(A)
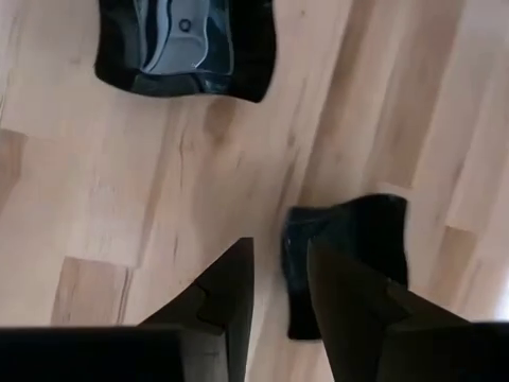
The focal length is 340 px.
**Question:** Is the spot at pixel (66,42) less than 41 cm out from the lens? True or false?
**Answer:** true

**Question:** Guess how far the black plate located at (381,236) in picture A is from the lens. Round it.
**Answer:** 22 cm

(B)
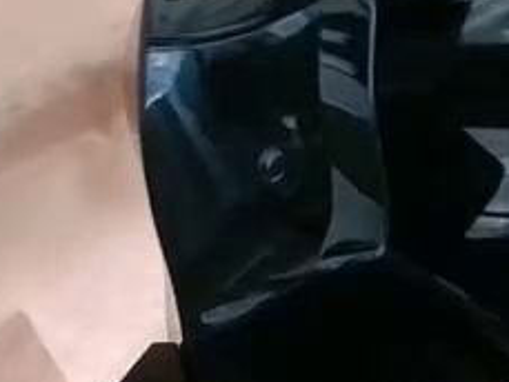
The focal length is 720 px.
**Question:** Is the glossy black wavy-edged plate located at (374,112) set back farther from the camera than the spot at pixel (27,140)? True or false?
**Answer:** false

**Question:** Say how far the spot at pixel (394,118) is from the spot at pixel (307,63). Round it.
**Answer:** 2 cm

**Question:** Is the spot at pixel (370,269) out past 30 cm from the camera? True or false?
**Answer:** false

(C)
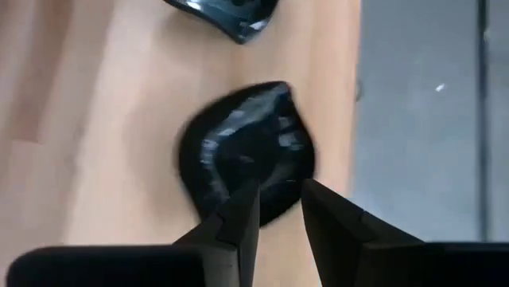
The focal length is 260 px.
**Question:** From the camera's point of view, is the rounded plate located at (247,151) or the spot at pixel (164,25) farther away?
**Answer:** the spot at pixel (164,25)

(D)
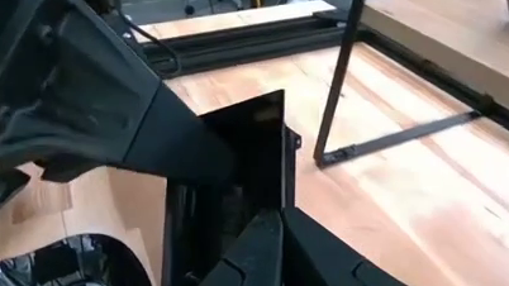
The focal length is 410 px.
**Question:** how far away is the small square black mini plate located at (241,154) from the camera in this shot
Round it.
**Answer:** 14 cm

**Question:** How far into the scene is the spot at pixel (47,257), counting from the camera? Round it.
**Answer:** 25 cm

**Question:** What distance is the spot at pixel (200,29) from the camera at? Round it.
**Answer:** 62 cm

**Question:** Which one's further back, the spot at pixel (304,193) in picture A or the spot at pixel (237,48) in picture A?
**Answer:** the spot at pixel (304,193) in picture A

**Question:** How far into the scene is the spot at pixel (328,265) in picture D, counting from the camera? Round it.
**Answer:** 7 cm

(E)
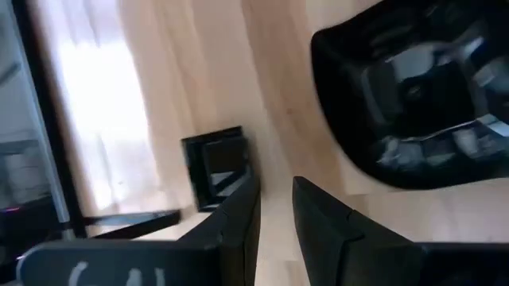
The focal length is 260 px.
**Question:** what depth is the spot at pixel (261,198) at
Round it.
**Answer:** 20 cm

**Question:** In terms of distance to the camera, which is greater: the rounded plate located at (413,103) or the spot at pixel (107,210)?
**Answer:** the spot at pixel (107,210)

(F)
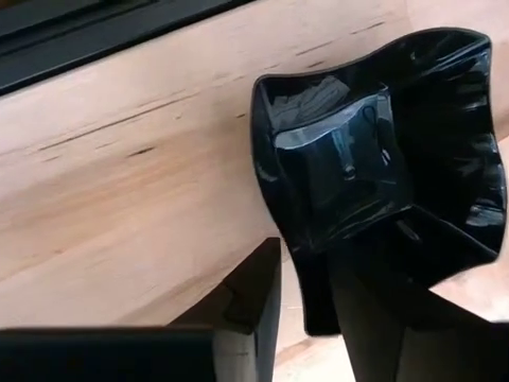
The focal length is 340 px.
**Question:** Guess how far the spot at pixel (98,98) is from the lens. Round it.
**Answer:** 11 cm

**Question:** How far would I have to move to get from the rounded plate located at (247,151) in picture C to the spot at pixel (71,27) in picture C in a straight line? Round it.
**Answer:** 32 cm

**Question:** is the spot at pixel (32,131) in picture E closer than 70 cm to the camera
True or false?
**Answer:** true

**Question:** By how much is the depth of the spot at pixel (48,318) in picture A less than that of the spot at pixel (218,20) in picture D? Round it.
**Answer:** 45 cm

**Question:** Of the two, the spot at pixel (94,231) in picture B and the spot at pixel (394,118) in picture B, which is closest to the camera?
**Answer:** the spot at pixel (394,118) in picture B

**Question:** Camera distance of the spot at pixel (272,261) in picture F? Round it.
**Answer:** 9 cm

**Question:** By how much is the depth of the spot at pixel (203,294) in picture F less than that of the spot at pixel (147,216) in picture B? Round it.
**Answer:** 6 cm

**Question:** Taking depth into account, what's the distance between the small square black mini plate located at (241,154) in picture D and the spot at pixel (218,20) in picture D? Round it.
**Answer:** 56 cm

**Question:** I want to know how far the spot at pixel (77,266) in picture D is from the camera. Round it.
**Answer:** 25 cm

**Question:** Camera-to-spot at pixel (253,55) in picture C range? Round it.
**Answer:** 20 cm

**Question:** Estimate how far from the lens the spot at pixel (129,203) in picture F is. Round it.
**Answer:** 12 cm

